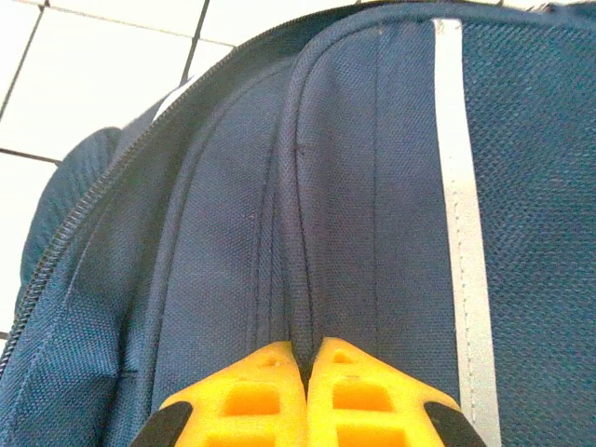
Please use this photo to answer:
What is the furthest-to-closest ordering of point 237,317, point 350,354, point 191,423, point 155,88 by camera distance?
point 155,88
point 237,317
point 350,354
point 191,423

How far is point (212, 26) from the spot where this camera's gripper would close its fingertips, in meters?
0.231

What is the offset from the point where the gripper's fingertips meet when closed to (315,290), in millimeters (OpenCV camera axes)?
(3, -18, 6)

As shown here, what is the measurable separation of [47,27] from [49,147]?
83 millimetres

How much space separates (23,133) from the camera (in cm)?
21.9

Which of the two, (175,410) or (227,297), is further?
(227,297)

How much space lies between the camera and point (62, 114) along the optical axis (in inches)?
8.77

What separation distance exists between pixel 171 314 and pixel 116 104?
17.7 cm

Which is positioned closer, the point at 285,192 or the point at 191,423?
the point at 191,423

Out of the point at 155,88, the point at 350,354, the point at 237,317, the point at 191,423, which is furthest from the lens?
the point at 155,88

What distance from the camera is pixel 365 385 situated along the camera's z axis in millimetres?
70

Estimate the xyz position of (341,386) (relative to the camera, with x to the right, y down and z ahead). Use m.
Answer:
(0.008, 0.030, 0.070)

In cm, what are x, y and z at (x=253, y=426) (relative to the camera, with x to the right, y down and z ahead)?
(-0.7, 3.2, 5.8)

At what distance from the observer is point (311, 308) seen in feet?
0.314

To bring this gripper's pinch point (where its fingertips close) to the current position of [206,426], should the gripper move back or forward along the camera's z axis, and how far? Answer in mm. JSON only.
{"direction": "back", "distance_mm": 35}

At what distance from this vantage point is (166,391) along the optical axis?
0.319ft

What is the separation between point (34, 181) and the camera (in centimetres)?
21.4

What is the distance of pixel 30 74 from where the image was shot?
22.7 centimetres

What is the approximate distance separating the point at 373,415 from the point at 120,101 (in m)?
0.234

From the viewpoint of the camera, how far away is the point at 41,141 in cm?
21.9

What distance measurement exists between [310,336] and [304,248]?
0.077ft

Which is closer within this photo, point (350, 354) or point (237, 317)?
point (350, 354)

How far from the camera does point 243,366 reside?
7.7 cm

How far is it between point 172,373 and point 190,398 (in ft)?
0.119

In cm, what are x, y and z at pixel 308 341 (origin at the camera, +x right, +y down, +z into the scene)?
(0.3, 2.8, 9.1)
